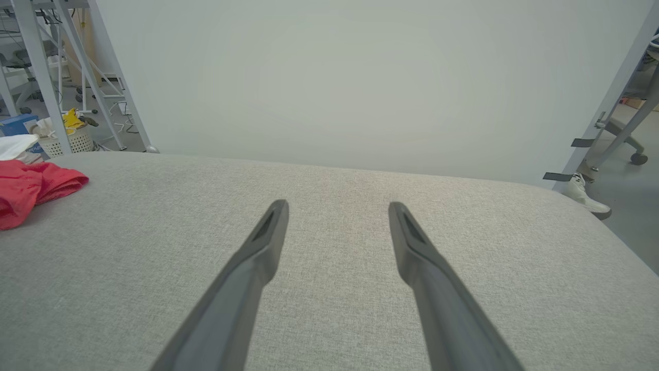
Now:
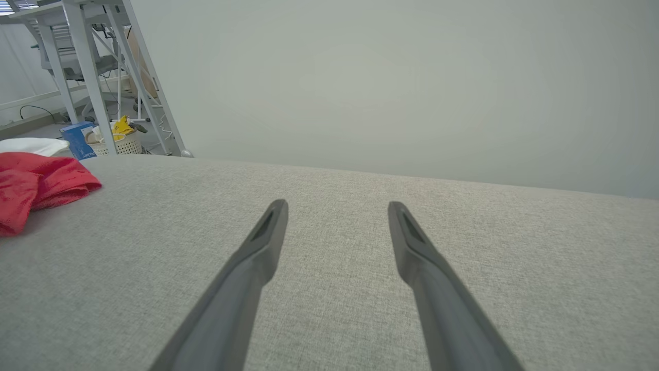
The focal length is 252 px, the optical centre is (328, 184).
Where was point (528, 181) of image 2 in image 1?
[440, 171]
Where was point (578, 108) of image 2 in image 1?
[470, 117]
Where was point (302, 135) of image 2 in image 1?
[265, 133]
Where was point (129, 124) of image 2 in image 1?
[79, 118]
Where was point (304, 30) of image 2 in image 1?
[265, 47]
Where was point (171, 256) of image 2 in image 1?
[179, 227]
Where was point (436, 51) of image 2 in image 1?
[370, 72]
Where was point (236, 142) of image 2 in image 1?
[203, 139]
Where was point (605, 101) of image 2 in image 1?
[488, 113]
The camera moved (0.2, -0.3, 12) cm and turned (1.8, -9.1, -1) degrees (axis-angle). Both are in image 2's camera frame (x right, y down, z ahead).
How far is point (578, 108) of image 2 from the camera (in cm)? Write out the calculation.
Match in image 1: (470, 117)
Lens distortion: too large to triangulate
Estimated depth ≈ 39.9 cm
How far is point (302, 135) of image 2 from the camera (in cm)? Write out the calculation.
Match in image 1: (265, 133)
Lens distortion: small
Corrected for the turn = (265, 133) rotated by (-1.8, 9.1, 1) degrees = (307, 142)
Shift in y = 142 - 135 = 7 px, too small to triangulate
Estimated depth ≈ 60.3 cm
